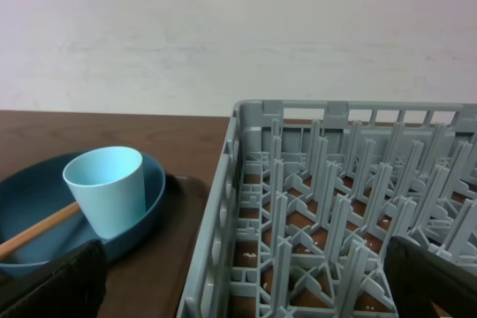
Question: How far are the tips of the gripper jaws from the light blue cup?
Answer: Looks like 26.1 cm.

Question: What advance is still needed to bring the fingertips level with the bowl @ (31, 194)?
Answer: 22.1 cm.

Question: Left or right: where is the bowl @ (31, 194) relative to the jaws?
Answer: I'm going with left.

